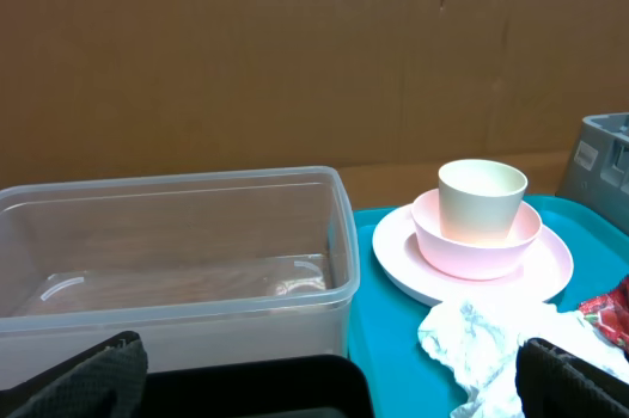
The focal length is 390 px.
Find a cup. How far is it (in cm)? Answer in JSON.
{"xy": [482, 185], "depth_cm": 35.8}
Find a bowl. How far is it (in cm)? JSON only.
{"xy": [480, 262], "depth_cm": 33.9}
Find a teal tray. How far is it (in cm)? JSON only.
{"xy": [416, 393], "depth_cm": 26.9}
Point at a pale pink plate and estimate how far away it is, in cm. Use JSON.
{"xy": [541, 276], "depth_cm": 34.4}
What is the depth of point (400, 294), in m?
0.36
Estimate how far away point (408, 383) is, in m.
0.28
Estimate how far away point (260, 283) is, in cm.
37.6
